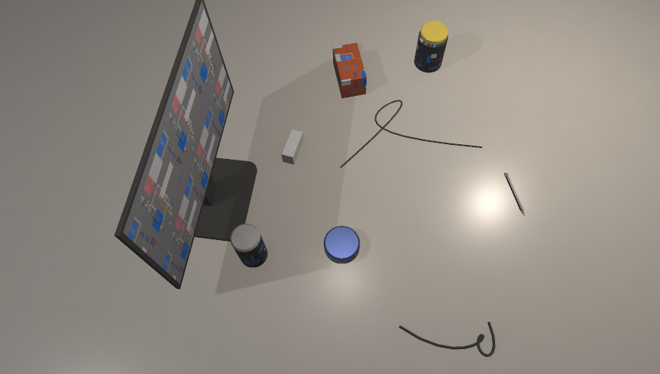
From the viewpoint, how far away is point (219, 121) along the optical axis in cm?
120.8

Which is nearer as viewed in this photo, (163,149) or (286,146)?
(163,149)

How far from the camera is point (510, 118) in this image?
1354 mm

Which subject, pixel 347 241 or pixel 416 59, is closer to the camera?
pixel 347 241

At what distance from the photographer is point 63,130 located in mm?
1382

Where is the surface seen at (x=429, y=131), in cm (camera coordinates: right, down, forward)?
(26.4, -14.8, 134.4)

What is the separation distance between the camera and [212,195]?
1.255 metres

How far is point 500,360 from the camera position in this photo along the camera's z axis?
108.5 cm

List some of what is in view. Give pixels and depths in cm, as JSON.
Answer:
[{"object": "box", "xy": [349, 70], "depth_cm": 134.8}, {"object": "can", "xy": [249, 245], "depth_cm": 108.9}, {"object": "jar", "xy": [431, 46], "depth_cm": 132.9}]

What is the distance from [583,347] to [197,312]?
0.854 meters

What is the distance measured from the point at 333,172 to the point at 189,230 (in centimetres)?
39.7

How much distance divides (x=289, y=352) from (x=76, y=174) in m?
0.728

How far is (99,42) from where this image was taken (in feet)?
4.979

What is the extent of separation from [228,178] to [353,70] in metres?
0.437

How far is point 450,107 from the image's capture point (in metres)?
1.375

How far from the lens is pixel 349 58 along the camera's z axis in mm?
1366

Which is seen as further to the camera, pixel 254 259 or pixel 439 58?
pixel 439 58

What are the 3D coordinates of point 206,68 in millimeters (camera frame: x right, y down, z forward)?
(-265, -254, 1086)
